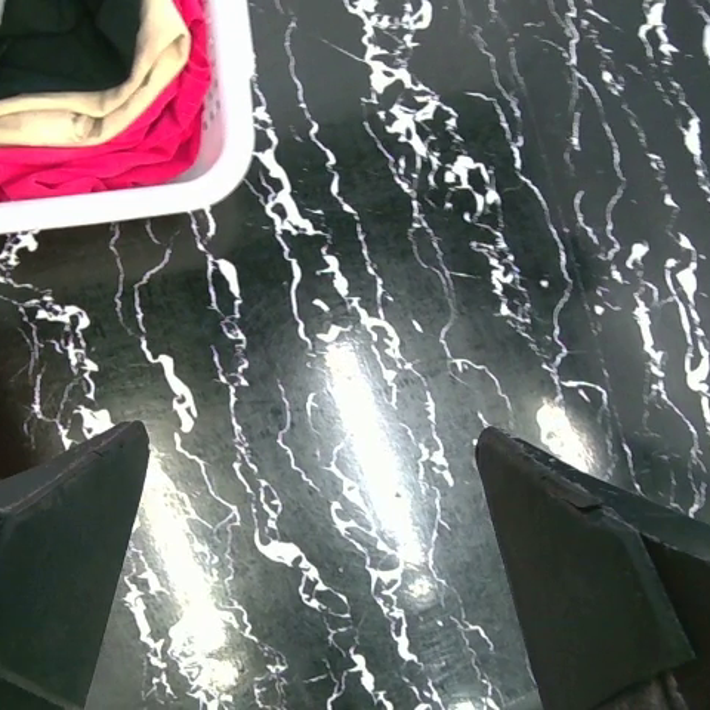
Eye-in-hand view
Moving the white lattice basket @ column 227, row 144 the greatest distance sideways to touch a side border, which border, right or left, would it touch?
Right
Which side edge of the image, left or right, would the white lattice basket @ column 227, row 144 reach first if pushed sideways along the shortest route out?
Left
